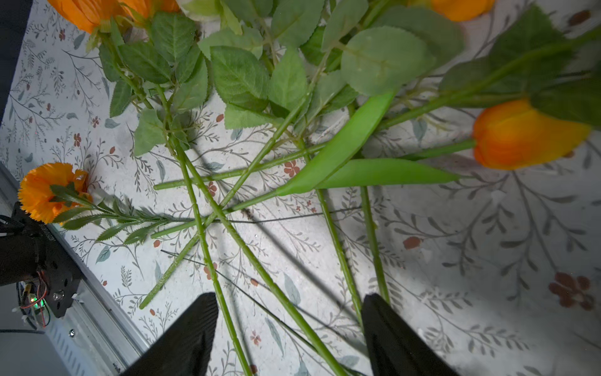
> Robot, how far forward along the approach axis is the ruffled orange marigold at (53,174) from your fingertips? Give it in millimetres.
~159 millimeters
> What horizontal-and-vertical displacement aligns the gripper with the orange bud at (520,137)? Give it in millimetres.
111 millimeters right / 61 millimeters up
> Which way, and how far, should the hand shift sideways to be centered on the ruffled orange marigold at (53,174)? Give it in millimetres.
279 millimeters left
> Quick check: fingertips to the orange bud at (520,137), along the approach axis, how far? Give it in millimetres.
~39 millimeters
